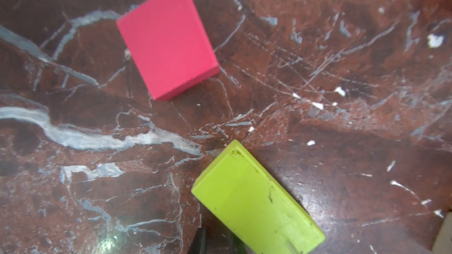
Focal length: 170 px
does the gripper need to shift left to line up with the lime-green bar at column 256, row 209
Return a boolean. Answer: False
